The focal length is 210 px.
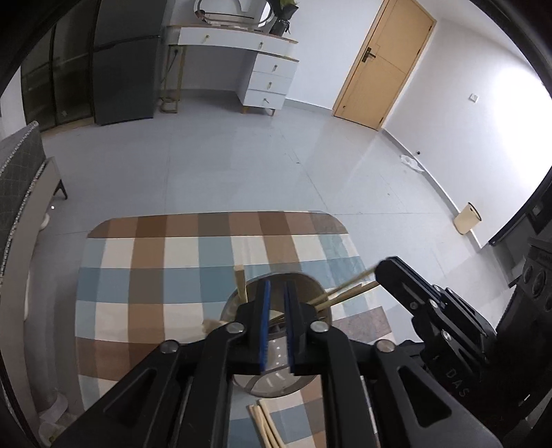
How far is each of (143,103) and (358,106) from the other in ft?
7.833

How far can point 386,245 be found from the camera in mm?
1070

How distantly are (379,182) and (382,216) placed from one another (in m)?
0.426

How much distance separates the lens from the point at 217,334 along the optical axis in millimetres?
72

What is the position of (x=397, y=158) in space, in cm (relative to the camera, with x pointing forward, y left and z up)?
(209.1, -143.7, 90.4)

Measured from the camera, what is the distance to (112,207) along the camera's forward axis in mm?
718

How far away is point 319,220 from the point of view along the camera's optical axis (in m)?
0.494

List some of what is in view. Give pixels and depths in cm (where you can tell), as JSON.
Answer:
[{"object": "checked desk", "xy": [155, 276], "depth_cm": 30.7}, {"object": "cup", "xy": [277, 352]}]

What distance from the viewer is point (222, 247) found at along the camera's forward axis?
1.240 ft

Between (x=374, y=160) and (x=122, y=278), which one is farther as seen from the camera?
(x=374, y=160)

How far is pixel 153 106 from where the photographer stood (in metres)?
1.129

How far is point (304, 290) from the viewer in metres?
0.192

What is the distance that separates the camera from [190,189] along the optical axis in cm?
90.6

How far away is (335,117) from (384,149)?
2.327ft

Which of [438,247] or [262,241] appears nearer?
[262,241]

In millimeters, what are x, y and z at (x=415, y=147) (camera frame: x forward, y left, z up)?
(2163, -1827, 1146)

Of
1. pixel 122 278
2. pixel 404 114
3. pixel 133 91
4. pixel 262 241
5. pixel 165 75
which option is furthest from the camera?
pixel 404 114

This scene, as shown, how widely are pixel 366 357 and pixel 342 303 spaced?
0.340 m
